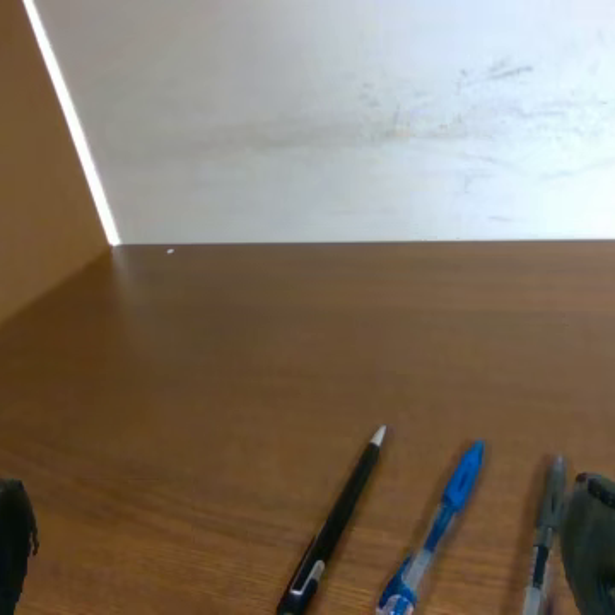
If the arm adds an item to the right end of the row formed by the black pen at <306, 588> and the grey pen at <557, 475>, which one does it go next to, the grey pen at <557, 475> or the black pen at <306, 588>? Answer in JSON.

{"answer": "the grey pen"}

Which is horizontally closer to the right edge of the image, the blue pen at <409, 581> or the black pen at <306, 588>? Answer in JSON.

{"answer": "the blue pen"}

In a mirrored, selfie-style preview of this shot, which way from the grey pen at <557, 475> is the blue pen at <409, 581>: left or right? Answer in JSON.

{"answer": "right"}

